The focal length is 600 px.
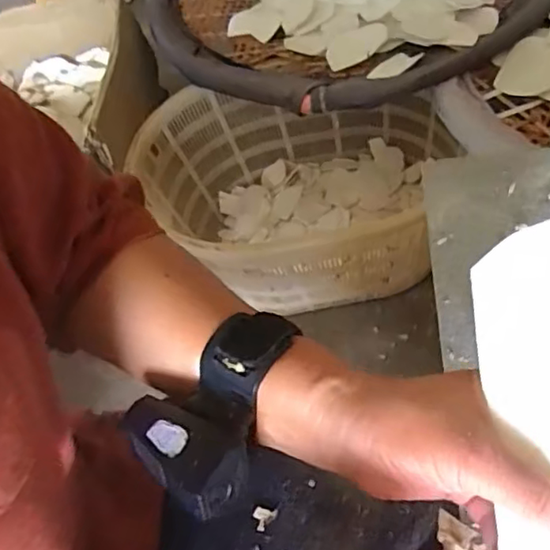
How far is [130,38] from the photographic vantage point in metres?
1.383

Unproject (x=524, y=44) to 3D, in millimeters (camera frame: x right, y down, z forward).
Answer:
(438, -404, 967)

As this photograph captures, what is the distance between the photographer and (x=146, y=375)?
341mm

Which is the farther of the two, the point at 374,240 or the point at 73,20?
the point at 73,20

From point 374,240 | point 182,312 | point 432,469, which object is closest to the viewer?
point 432,469

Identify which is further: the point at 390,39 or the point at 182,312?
the point at 390,39

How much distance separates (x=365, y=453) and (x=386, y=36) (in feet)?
3.143

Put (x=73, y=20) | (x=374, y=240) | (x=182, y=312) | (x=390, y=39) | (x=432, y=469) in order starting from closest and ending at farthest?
1. (x=432, y=469)
2. (x=182, y=312)
3. (x=374, y=240)
4. (x=390, y=39)
5. (x=73, y=20)

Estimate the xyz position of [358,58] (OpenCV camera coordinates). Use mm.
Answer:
(157, -396, 1060)

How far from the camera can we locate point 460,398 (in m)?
0.265

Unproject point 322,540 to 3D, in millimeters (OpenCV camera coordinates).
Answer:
(36, 179, 416)

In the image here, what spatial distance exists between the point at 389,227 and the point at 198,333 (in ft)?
1.964

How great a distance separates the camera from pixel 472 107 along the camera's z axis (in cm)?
94.4

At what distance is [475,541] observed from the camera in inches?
13.45

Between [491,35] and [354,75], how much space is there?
0.254m

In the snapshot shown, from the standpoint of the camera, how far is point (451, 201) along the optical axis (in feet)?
1.595

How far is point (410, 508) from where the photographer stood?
43.2cm

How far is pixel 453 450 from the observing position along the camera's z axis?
246 millimetres

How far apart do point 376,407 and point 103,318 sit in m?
0.161

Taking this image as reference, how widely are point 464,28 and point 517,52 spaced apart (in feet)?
0.357

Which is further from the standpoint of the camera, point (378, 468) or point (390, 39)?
point (390, 39)

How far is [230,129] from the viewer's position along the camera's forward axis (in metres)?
1.249

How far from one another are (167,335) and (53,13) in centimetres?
128.8
